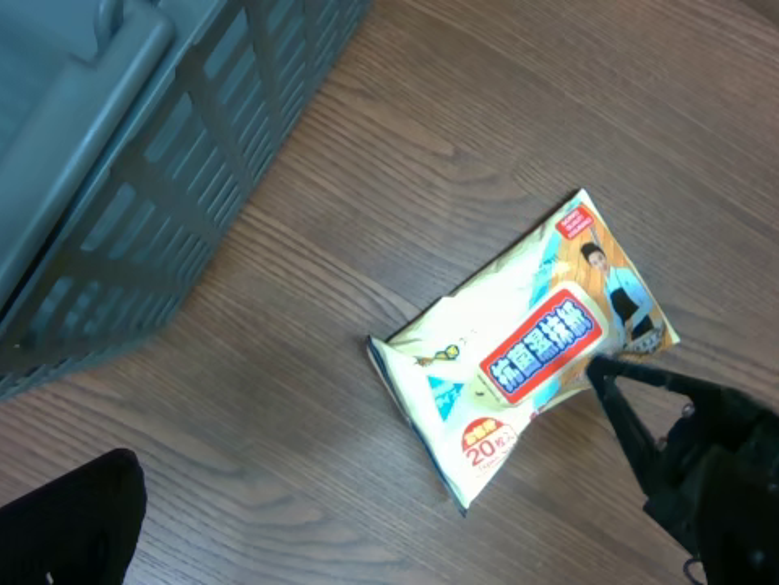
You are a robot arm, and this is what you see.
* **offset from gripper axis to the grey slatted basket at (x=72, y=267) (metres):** left 0.106 / up 0.007
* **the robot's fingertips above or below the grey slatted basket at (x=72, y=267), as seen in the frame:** below
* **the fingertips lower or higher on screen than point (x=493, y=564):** higher
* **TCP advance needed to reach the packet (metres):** 0.245
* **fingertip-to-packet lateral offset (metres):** right 0.054
